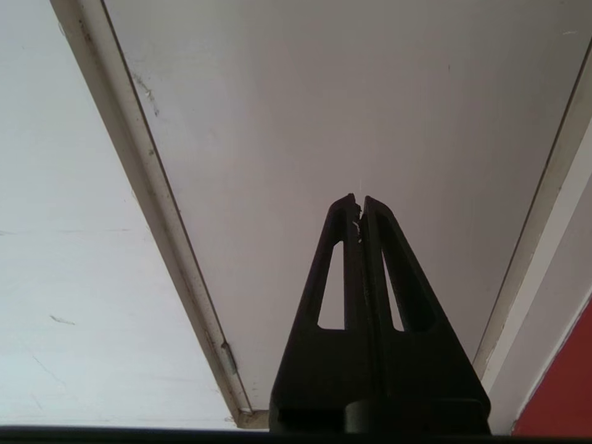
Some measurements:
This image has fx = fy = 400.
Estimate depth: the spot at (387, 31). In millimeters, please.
419 mm

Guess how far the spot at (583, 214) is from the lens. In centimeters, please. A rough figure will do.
50 cm

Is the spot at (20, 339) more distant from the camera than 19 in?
Yes

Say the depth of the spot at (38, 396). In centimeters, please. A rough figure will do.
94 cm

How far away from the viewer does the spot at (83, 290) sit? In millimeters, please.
675 mm

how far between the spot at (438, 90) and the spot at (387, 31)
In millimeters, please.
92 mm

